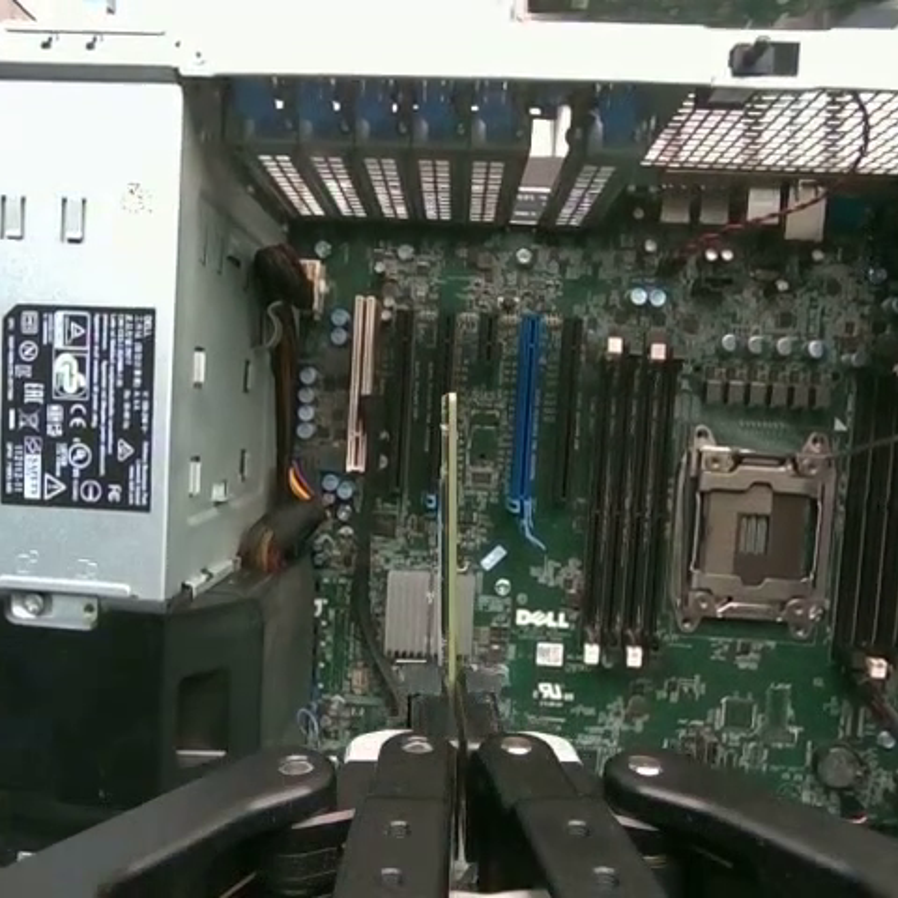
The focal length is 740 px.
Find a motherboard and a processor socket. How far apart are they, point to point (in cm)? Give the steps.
Motherboard: at (704, 416), depth ~ 36.2 cm
Processor socket: at (754, 509), depth ~ 36.0 cm
Offset in the image plane ~ 5.2 cm
Depth offset = 36.2 - 36.0 = 0.2 cm
Distance = sqrt(offset in the image plane**2 + depth offset**2) = sqrt(5.2**2 + 0.2**2) = 5.2 cm
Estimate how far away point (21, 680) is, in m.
0.237
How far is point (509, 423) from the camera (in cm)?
36.9
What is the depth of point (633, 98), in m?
0.239
